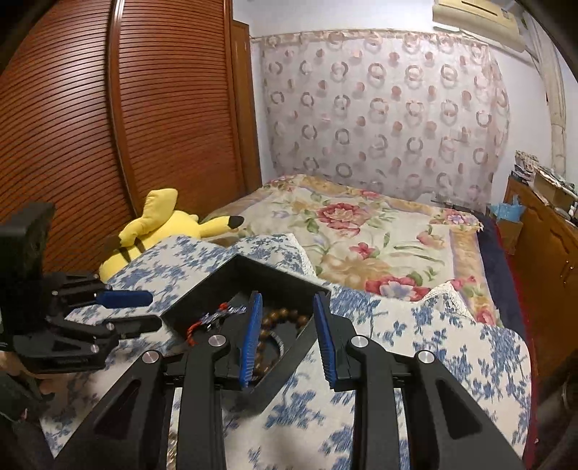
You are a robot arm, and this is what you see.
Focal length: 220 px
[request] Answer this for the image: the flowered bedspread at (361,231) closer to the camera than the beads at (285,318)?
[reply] no
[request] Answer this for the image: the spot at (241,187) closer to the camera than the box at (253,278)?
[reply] no
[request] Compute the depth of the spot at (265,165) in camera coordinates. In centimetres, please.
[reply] 227 centimetres
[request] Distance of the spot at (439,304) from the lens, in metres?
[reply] 0.52 metres
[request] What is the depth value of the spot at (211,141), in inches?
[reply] 41 inches
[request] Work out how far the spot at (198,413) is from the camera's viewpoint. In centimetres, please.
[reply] 4 centimetres
